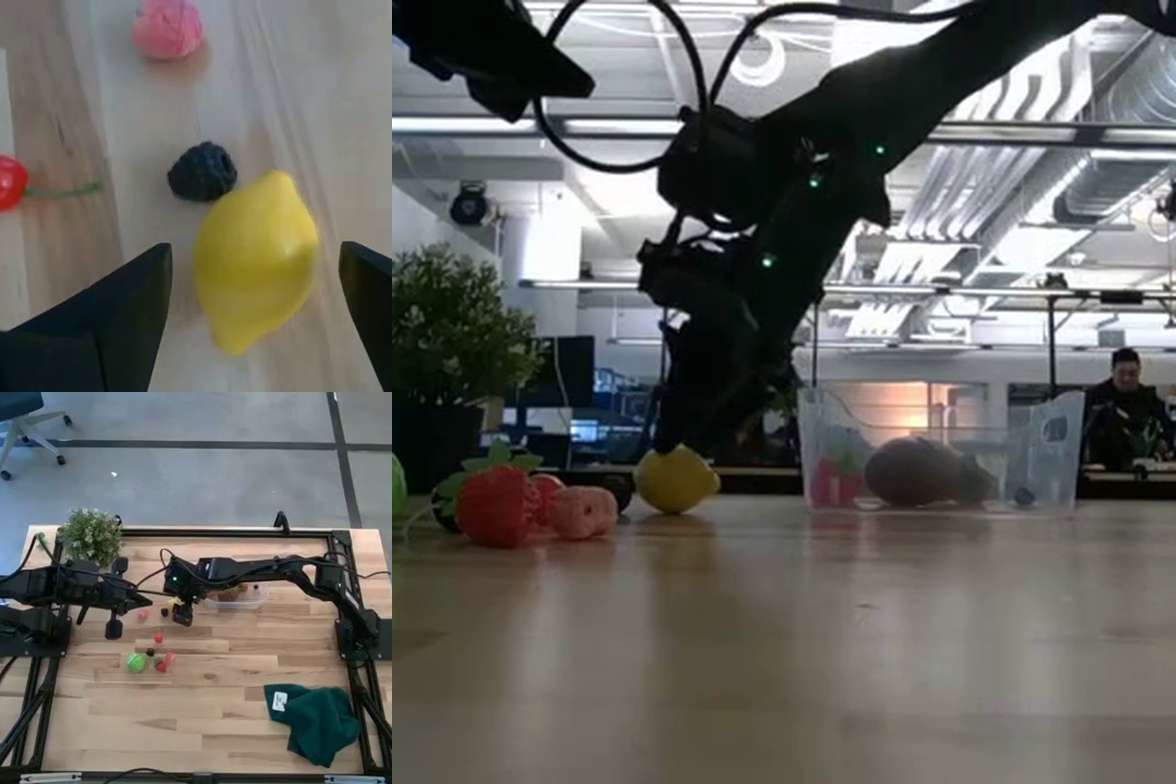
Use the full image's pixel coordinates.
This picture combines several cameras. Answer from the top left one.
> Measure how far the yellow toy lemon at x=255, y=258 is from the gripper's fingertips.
~0.5 cm.
